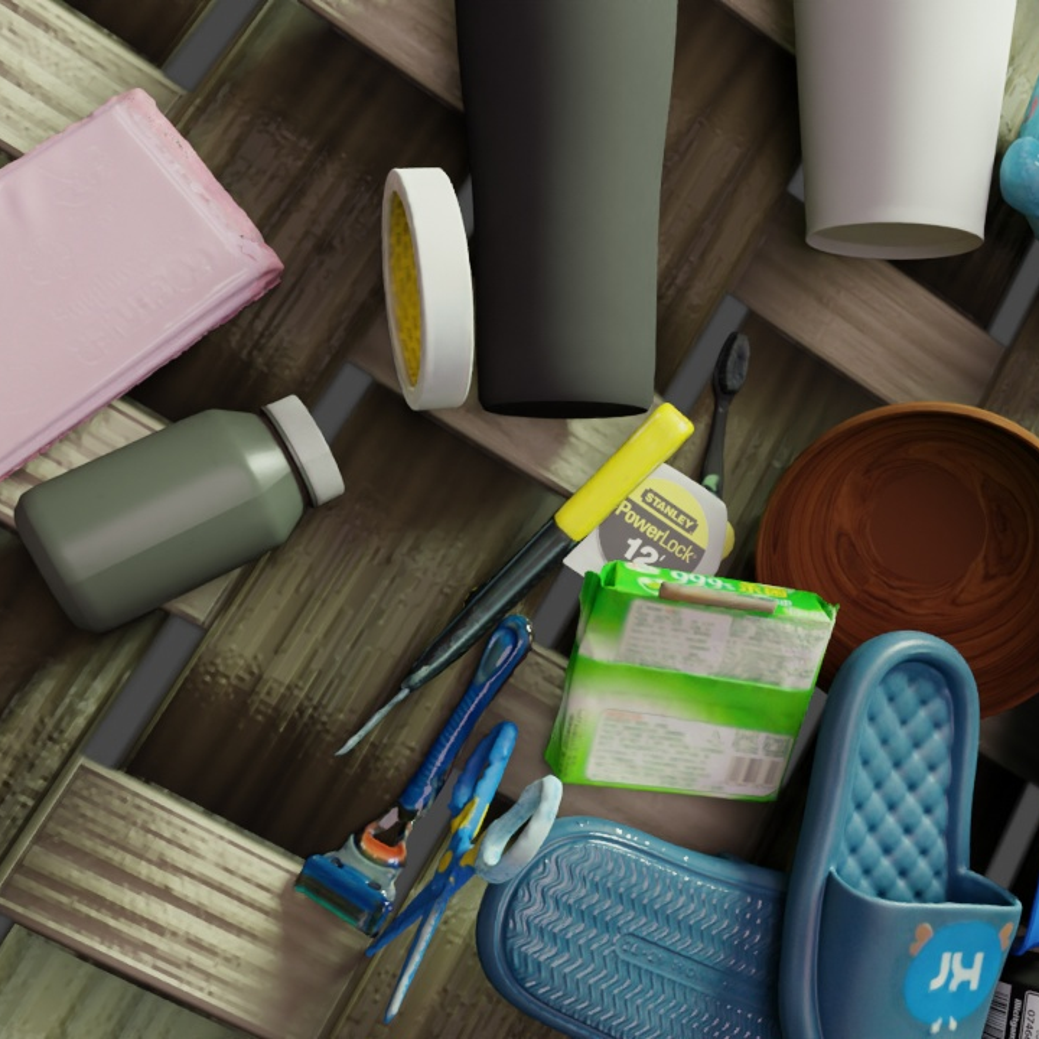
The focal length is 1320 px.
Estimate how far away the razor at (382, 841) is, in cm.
54.4
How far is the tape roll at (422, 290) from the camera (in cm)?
52.5
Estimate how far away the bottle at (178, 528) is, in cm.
50.2
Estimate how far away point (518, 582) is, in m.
0.536
